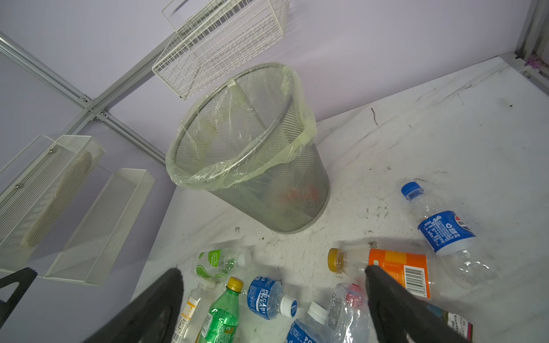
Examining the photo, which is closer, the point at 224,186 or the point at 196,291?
the point at 224,186

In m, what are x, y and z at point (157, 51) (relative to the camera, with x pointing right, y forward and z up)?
(-0.299, 0.508, 0.282)

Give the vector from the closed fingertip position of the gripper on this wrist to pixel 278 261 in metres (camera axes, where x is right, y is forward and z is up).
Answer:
(0.016, 0.358, -0.158)

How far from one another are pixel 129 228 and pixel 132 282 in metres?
0.23

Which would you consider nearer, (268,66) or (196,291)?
(268,66)

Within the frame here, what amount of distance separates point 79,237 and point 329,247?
2.359 feet

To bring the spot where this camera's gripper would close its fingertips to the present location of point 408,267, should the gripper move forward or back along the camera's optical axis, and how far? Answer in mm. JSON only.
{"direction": "forward", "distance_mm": 185}

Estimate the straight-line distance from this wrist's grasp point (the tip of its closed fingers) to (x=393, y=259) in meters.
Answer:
0.29

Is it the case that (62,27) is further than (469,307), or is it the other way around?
(62,27)

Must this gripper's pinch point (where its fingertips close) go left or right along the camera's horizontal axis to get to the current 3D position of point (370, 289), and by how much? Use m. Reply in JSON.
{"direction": "right", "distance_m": 0.046}

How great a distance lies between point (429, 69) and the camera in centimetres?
50.1

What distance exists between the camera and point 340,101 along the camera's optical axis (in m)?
0.59

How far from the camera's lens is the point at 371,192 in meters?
0.43

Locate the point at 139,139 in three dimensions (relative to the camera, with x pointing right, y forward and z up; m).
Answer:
(-0.547, 0.800, 0.103)

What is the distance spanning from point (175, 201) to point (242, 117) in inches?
21.28

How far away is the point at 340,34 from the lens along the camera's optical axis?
463 millimetres

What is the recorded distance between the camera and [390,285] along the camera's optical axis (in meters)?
0.07

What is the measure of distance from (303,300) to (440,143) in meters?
0.42

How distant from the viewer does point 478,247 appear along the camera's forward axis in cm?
26.8

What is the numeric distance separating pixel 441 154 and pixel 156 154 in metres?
0.97

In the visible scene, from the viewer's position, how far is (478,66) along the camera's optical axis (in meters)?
0.46

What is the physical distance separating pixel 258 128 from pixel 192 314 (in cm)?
43.3

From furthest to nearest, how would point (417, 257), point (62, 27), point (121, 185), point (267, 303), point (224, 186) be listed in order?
point (121, 185) > point (62, 27) > point (267, 303) > point (417, 257) > point (224, 186)

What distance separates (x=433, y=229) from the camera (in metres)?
0.29

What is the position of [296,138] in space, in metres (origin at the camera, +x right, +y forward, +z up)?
(0.035, 0.273, 0.036)

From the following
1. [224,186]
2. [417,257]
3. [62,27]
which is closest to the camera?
[224,186]

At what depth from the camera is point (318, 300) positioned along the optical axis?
14.53 inches
